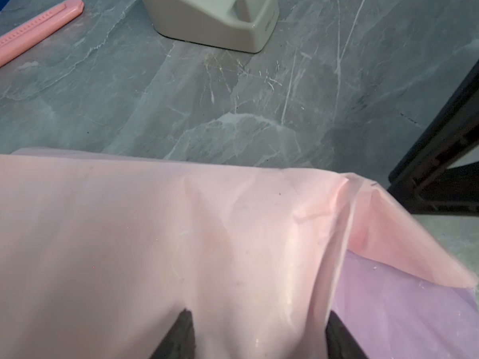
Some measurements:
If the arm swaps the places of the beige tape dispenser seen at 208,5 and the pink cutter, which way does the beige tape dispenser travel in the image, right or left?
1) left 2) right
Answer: 1)
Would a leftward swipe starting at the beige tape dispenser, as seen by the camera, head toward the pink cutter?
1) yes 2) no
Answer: 1)
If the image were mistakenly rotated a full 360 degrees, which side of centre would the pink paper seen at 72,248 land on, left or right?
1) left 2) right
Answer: 1)
